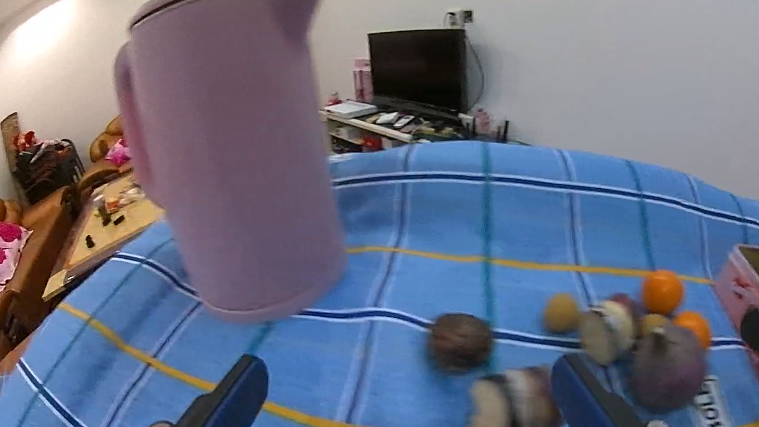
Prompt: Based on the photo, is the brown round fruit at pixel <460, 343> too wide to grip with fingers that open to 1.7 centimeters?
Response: yep

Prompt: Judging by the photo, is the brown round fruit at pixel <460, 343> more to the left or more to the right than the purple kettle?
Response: right

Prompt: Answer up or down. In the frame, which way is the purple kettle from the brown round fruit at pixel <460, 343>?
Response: up

